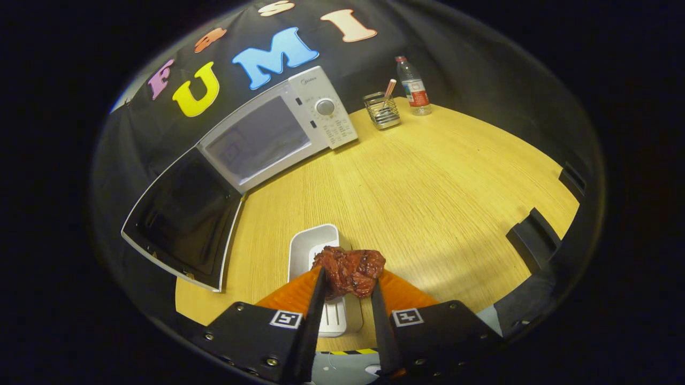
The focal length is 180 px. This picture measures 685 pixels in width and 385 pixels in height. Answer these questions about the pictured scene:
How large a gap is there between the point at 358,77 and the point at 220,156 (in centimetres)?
62.1

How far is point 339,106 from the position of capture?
346 millimetres

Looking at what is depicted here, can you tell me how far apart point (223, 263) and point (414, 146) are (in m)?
0.50

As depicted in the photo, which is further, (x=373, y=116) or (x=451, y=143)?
(x=373, y=116)

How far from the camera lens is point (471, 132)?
291mm

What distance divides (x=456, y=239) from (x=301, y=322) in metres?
0.19

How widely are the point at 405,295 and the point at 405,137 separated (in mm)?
377

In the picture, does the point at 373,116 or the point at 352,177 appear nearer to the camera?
the point at 352,177

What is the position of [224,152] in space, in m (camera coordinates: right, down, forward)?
(-0.332, -0.147, 0.373)

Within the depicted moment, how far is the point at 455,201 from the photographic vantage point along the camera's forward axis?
21.0 cm

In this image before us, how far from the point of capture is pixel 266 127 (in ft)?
1.19

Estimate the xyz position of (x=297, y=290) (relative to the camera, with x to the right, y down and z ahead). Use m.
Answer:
(-0.034, 0.071, 0.101)

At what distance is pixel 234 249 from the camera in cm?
33.2

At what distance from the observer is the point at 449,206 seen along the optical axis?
21.0cm

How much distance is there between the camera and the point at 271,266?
0.26 meters

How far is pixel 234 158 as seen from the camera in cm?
39.9

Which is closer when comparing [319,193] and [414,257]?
[414,257]
